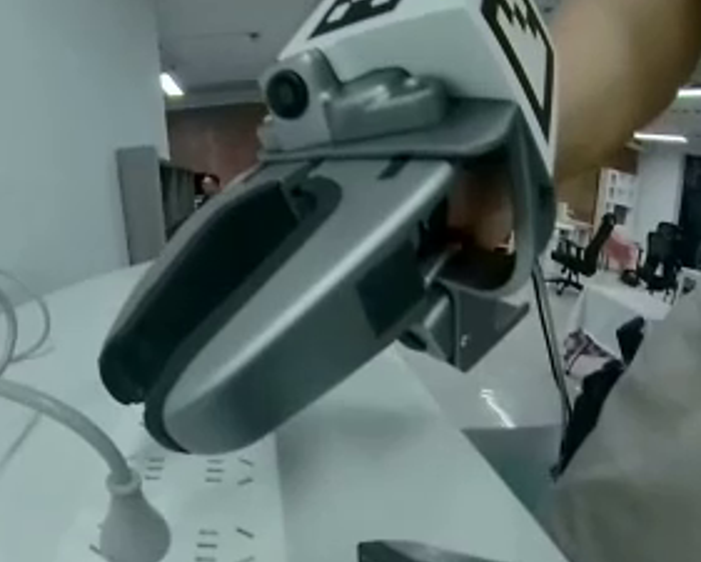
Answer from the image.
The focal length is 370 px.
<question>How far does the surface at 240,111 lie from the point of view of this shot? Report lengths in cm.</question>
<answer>I'd say 503.3 cm.</answer>
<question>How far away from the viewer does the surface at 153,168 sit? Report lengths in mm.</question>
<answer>Somewhere near 1091 mm.</answer>
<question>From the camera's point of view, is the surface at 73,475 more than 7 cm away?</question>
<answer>yes</answer>
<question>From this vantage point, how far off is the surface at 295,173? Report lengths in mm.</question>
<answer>It's about 148 mm away.</answer>
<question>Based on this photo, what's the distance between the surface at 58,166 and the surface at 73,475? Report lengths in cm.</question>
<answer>I get 77.4 cm.</answer>
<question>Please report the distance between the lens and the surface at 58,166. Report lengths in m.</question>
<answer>The camera is 0.651 m from the surface at 58,166.</answer>
